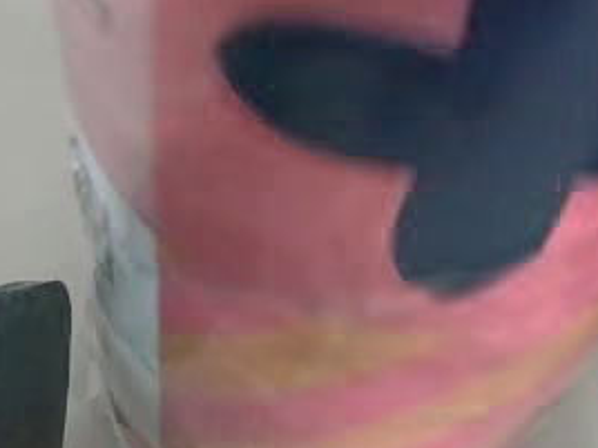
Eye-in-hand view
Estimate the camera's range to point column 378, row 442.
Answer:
3.3 inches
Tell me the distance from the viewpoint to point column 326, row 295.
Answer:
2.7 inches
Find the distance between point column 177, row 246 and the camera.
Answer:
2.8 inches
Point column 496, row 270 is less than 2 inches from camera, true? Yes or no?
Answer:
no
